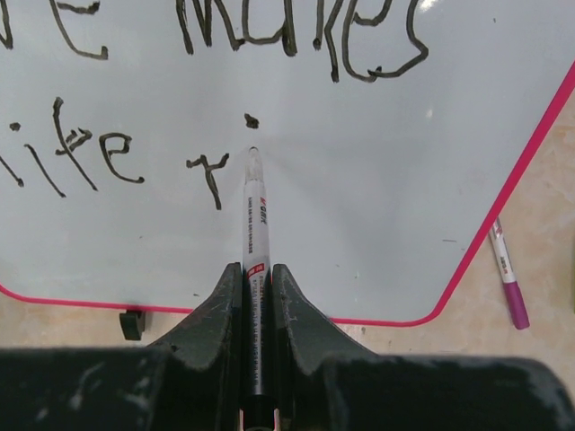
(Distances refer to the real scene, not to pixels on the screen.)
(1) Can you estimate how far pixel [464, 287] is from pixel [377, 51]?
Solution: ~0.253 m
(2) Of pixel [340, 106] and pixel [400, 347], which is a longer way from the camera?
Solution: pixel [400, 347]
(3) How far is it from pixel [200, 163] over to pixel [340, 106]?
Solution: ~0.082 m
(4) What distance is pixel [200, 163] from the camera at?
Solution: ~0.214 m
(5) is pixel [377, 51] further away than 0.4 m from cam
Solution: no
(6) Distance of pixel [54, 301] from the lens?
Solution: ~0.307 m
